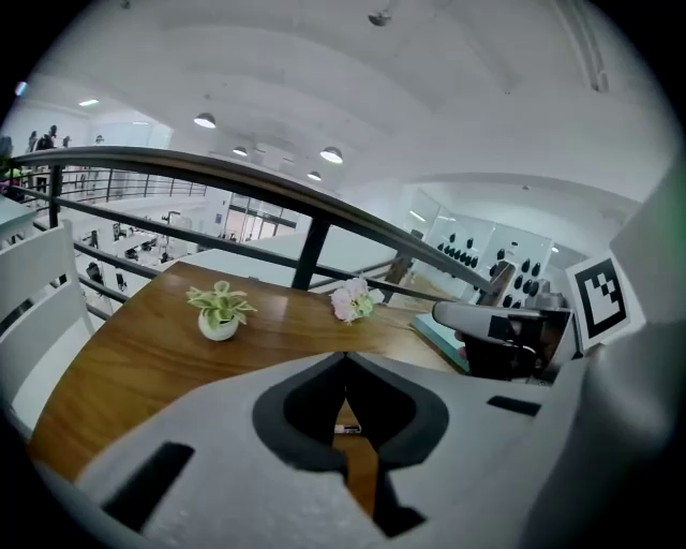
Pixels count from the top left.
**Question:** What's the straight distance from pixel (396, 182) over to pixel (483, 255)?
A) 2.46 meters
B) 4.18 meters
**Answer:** A

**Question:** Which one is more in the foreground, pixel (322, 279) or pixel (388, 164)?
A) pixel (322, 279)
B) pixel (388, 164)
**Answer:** A

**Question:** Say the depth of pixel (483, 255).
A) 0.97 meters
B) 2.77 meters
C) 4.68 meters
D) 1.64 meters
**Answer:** B

